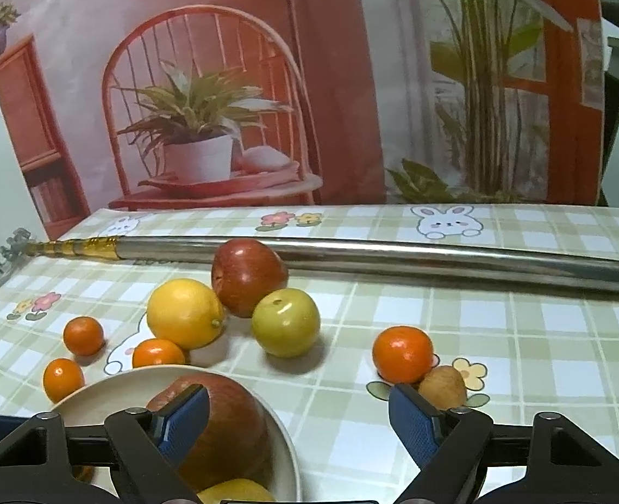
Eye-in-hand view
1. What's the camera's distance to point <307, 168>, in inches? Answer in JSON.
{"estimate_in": 27.8}
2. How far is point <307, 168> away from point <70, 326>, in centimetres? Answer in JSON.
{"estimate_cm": 49.4}
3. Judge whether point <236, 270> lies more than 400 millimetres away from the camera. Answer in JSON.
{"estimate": false}
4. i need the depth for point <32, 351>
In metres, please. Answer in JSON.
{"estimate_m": 0.331}
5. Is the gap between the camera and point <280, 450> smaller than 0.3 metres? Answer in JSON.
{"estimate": true}
